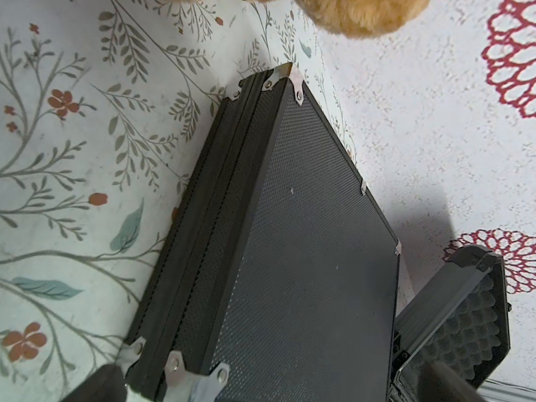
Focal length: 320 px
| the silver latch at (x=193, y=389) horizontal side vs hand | left |
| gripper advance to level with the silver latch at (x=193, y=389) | 2.1 cm |
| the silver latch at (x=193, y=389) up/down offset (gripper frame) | down by 3.7 cm |
